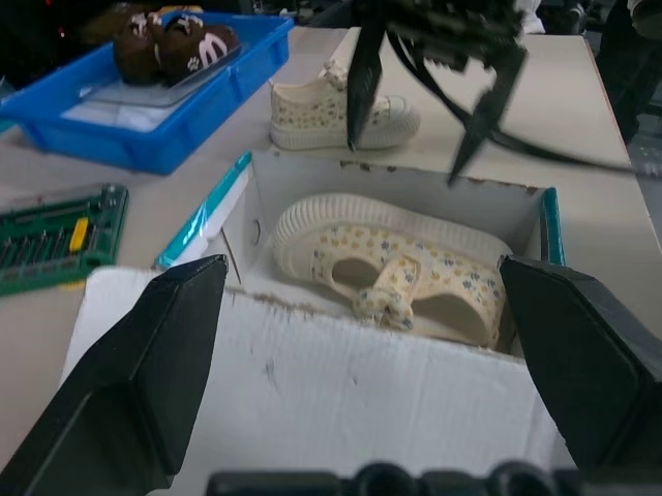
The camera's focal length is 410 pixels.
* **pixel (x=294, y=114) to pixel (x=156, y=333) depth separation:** 371 millimetres
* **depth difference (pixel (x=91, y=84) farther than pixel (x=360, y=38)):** 284 millimetres
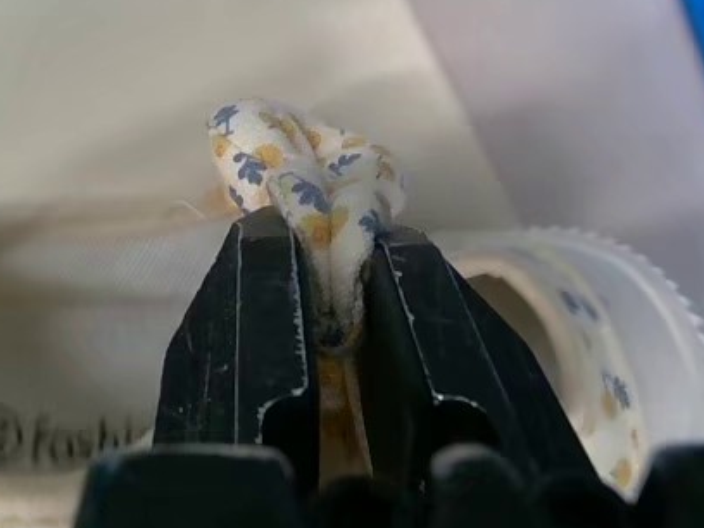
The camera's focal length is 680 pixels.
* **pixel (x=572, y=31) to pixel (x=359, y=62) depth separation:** 27 millimetres
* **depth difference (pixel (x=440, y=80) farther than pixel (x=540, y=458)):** 114 millimetres
